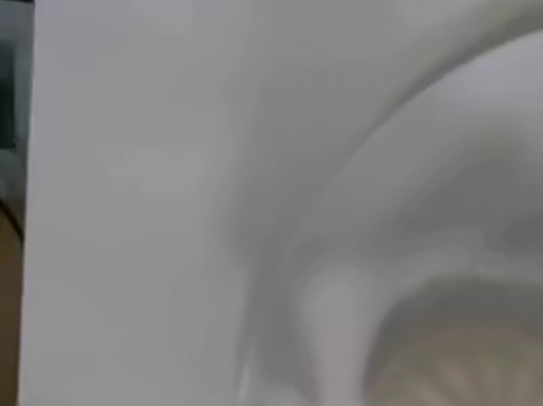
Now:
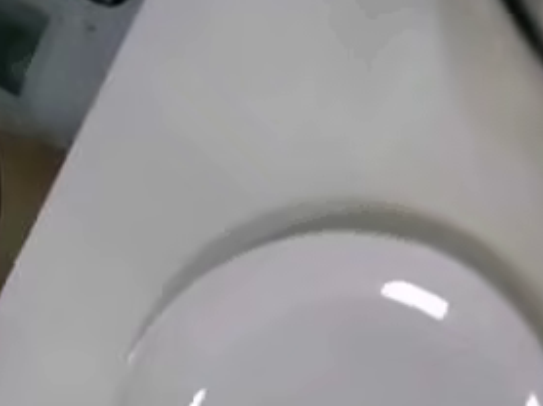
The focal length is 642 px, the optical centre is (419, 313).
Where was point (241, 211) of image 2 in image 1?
[327, 96]
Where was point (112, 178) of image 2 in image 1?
[111, 122]
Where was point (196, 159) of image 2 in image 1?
[225, 38]
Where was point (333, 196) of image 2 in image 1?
[464, 12]
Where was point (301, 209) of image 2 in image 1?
[422, 55]
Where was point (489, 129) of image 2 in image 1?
out of view
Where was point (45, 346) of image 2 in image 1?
out of view
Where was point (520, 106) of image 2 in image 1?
out of view
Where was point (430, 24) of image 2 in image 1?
out of view
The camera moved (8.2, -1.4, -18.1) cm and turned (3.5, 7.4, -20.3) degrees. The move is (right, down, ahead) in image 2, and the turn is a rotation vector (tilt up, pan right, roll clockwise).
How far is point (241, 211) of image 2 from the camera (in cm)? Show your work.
In image 1: (327, 96)
Lens distortion: small
Corrected for the turn = (327, 96) rotated by (-3.5, -7.4, 20.3) degrees = (320, 102)
Disparity in y = 102 - 211 = -109 px
Pixels from centre = 102 - 313 = -211 px
Depth = (focal length * move down - pixels from centre * move ahead) / disparity = (642 * (-1.4) - (-211) * (-18.1)) / (-109) = (-898.8 - 3819.1) / (-109) = -4717.9 / (-109) = 43.3 cm
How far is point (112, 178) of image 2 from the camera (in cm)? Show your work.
In image 1: (111, 122)
Lens distortion: small
Corrected for the turn = (111, 122) rotated by (-3.5, -7.4, 20.3) degrees = (97, 39)
Disparity in y = 39 - 178 = -139 px
Pixels from centre = 39 - 313 = -274 px
Depth = (focal length * move down - pixels from centre * move ahead) / disparity = (642 * (-1.4) - (-274) * (-18.1)) / (-139) = (-898.8 - 4959.4) / (-139) = -5858.2 / (-139) = 42.1 cm
